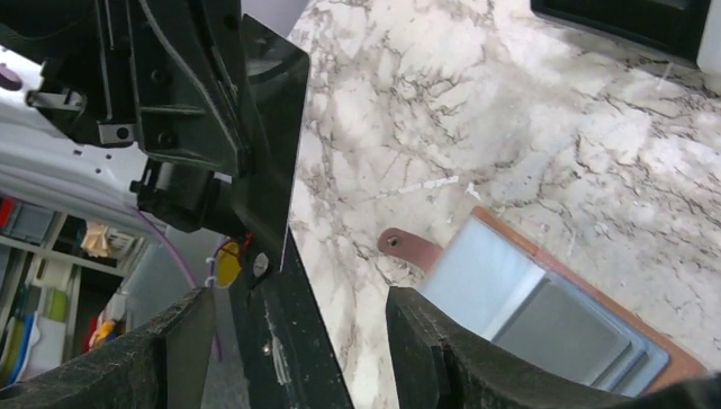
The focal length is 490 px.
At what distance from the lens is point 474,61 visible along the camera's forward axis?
15.90 inches

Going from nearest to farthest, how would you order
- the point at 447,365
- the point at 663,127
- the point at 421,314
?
the point at 447,365 < the point at 421,314 < the point at 663,127

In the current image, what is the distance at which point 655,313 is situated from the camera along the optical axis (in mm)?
241

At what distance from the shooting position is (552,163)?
0.314 meters

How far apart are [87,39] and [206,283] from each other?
0.427 metres

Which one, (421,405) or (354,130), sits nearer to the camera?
(421,405)

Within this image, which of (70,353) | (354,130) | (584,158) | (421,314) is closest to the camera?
(421,314)

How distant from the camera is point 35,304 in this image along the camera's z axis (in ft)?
7.033

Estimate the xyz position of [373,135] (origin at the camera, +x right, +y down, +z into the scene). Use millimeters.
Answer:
(12, -65, 474)

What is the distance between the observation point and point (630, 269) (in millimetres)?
256

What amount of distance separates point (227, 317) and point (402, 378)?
48.3 cm

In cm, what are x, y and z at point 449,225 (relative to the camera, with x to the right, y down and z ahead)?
(6.4, 1.6, 36.0)

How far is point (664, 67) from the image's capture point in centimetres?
28.3

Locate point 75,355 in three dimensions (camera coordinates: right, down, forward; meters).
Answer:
(-1.317, 0.695, 2.114)

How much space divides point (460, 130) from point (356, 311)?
168mm

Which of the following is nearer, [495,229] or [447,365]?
[447,365]

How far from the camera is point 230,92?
0.204 meters

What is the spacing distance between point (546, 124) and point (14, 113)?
404 millimetres

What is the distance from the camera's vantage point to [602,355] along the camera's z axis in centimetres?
24.0

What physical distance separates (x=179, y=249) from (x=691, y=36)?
0.699 m

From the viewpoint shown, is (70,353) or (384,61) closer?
(384,61)

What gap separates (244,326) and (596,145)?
39.5cm

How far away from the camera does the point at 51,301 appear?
2.206 m
